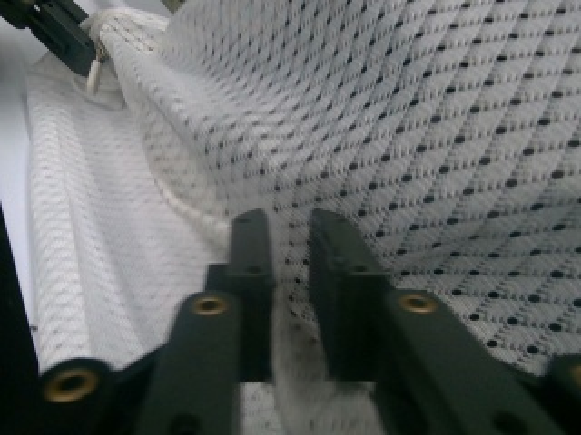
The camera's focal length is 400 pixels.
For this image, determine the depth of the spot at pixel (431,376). 0.054 meters
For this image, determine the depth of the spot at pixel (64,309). 0.164 meters
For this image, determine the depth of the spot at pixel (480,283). 0.117 meters
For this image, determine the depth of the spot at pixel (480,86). 0.118 meters
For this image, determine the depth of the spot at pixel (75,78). 0.255 meters
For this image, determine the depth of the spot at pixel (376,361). 0.077 meters
